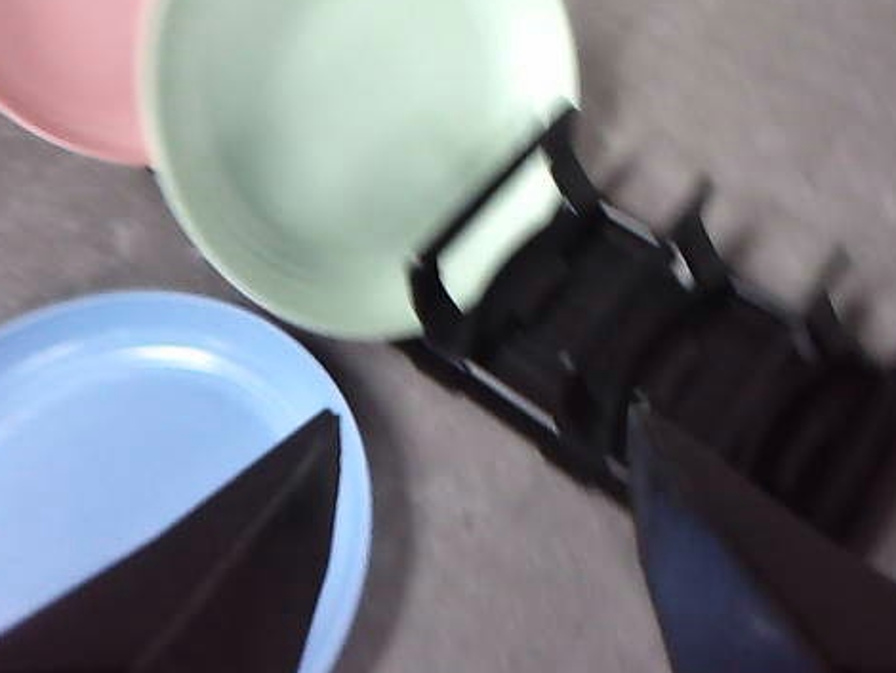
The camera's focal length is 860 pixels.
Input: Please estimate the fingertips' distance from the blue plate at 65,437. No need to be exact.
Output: 29 cm.
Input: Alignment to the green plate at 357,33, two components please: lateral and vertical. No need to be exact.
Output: 5 cm left, 2 cm up.
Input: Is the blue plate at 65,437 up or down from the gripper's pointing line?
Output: Down.
